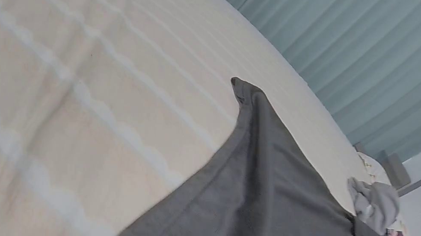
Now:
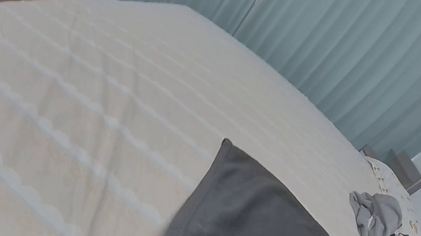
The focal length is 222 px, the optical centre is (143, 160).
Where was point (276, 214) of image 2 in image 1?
[281, 175]
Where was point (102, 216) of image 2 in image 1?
[58, 125]
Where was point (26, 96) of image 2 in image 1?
out of view
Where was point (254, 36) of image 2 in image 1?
[259, 15]
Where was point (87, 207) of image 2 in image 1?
[38, 110]
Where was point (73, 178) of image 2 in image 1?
[26, 75]
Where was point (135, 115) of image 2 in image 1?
[122, 33]
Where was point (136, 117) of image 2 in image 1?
[123, 34]
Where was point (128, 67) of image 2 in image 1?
out of view
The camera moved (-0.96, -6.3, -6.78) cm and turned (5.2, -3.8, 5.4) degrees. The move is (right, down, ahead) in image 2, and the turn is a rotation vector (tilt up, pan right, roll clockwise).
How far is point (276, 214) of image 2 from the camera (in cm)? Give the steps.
In image 1: (281, 175)
Lens distortion: too large to triangulate
Estimated depth ≈ 32.9 cm
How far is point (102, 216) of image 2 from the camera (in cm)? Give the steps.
In image 1: (58, 125)
Lens distortion: too large to triangulate
Estimated depth ≈ 22.2 cm
